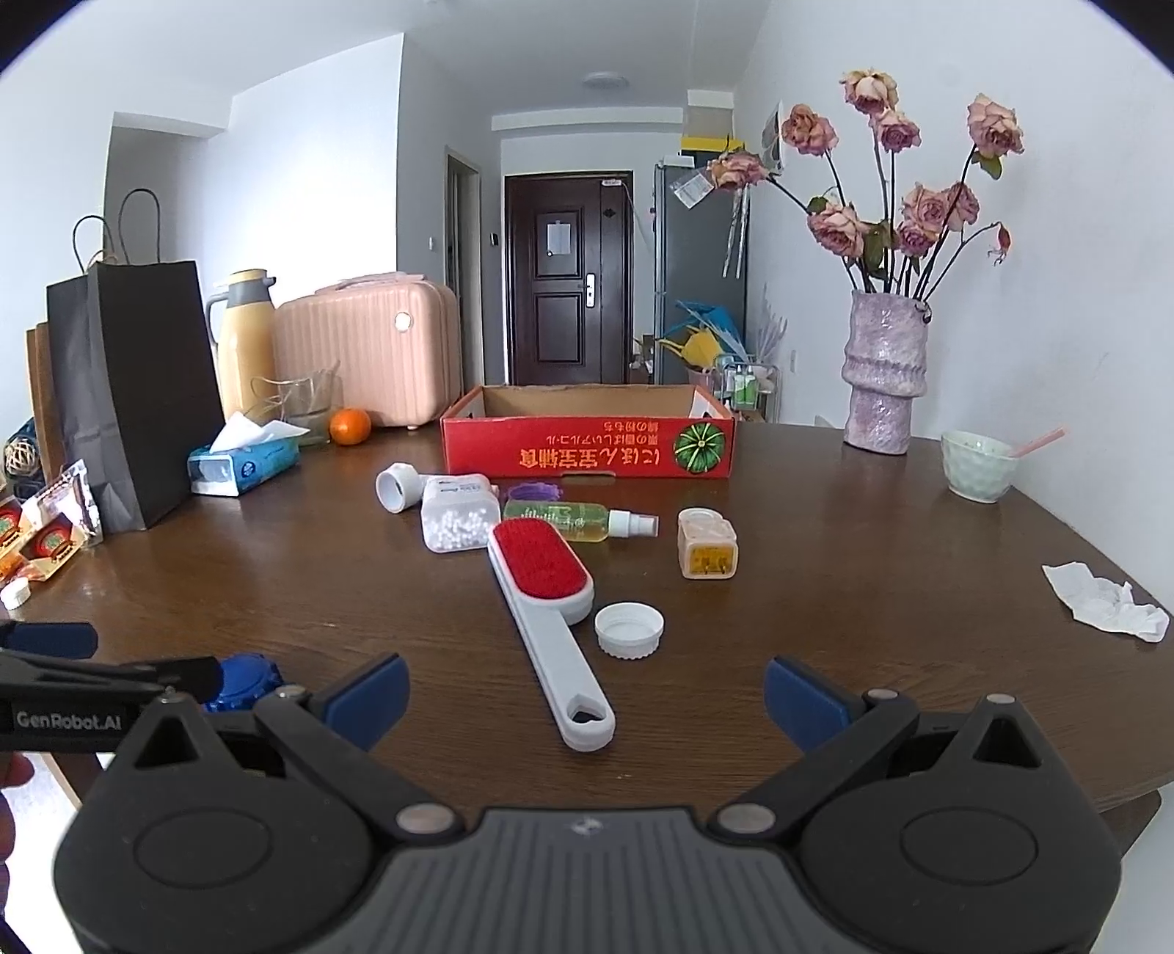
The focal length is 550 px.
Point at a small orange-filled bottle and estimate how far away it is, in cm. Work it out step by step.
Location: (706, 545)
Edge pixels: (677, 543), (737, 543)
Apparent size = 737 - 677 = 60 px
Physical size ≈ 4.5 cm
Distance from the camera = focal length × physical size / apparent size = 550 × 4.5 / 60 = 41.2 cm
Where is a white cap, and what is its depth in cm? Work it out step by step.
Location: (629, 630)
Edge pixels: (595, 631), (663, 631)
Apparent size = 663 - 595 = 68 px
Physical size ≈ 4.1 cm
Distance from the camera = focal length × physical size / apparent size = 550 × 4.1 / 68 = 33.2 cm
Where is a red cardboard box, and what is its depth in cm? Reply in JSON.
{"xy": [588, 447], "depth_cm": 59.7}
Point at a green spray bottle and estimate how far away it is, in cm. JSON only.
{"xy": [580, 519], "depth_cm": 45.0}
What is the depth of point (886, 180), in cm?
96.4
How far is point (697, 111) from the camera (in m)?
3.019
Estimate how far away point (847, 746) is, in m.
0.069
